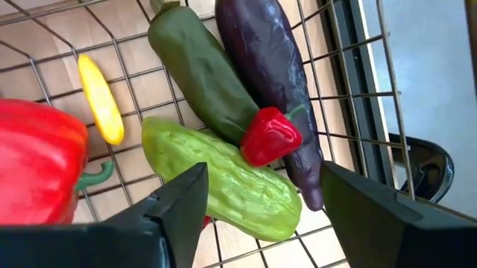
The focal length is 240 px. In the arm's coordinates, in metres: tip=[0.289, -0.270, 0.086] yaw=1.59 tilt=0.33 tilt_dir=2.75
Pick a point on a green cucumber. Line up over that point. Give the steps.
Green cucumber: at (223, 175)
Going straight down, the gripper lands at: (245, 160)
Gap right in the image ≈ -0.014 m
Gap up in the image ≈ -0.009 m
Image right, in the arm's axes = (cos(yaw), sin(yaw)) = (cos(1.59), sin(1.59)) = (-0.019, 1.000)
Image up, in the arm's axes = (-sin(yaw), cos(yaw)) = (-1.000, -0.019)
Move = gap right × image right + gap up × image up = -0.014 × (-0.019, 1.000) + (-0.009) × (-1.000, -0.019) = (0.009, -0.014) m
Target = tip + move = (0.289, -0.270) + (0.009, -0.014) = (0.298, -0.284) m
Distance to move = √(0.009² + (-0.014)²) = 0.017 m
Already lined up (within 0.02 m)? 0.017 < 0.02, so yes
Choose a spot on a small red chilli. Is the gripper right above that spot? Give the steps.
Small red chilli: at (270, 135)
Going straight down, the gripper lands at: (245, 160)
Gap right in the image ≈ 0.012 m
Gap up in the image ≈ 0.016 m
Image right, in the arm's axes = (cos(yaw), sin(yaw)) = (cos(1.59), sin(1.59)) = (-0.019, 1.000)
Image up, in the arm's axes = (-sin(yaw), cos(yaw)) = (-1.000, -0.019)
Move = gap right × image right + gap up × image up = 0.012 × (-0.019, 1.000) + 0.016 × (-1.000, -0.019) = (-0.016, 0.012) m
Target = tip + move = (0.289, -0.270) + (-0.016, 0.012) = (0.273, -0.258) m
Distance to move = √((-0.016)² + 0.012²) = 0.02000 m
Lined up (within 0.02 m)? 0.02000 ≥ 0.02, so no
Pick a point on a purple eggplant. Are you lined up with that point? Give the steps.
Purple eggplant: at (272, 82)
Going straight down, the gripper lands at: (245, 160)
Gap right in the image ≈ 0.018 m
Gap up in the image ≈ 0.049 m
Image right, in the arm's axes = (cos(yaw), sin(yaw)) = (cos(1.59), sin(1.59)) = (-0.019, 1.000)
Image up, in the arm's axes = (-sin(yaw), cos(yaw)) = (-1.000, -0.019)
Move = gap right × image right + gap up × image up = 0.018 × (-0.019, 1.000) + 0.049 × (-1.000, -0.019) = (-0.049, 0.017) m
Target = tip + move = (0.289, -0.270) + (-0.049, 0.017) = (0.240, -0.253) m
Distance to move = √((-0.049)² + 0.017²) = 0.052 m
Lined up (within 0.02 m)? 0.052 ≥ 0.02, so no
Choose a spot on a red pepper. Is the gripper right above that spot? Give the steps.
Red pepper: at (37, 167)
Going straight down, the gripper lands at: (245, 160)
Gap right in the image ≈ -0.105 m
Gap up in the image ≈ 0.001 m
Image right, in the arm's axes = (cos(yaw), sin(yaw)) = (cos(1.59), sin(1.59)) = (-0.019, 1.000)
Image up, in the arm's axes = (-sin(yaw), cos(yaw)) = (-1.000, -0.019)
Move = gap right × image right + gap up × image up = -0.105 × (-0.019, 1.000) + 0.001 × (-1.000, -0.019) = (0.001, -0.105) m
Target = tip + move = (0.289, -0.270) + (0.001, -0.105) = (0.290, -0.375) m
Distance to move = √(0.001² + (-0.105)²) = 0.105 m
Lined up (within 0.02 m)? 0.105 ≥ 0.02, so no
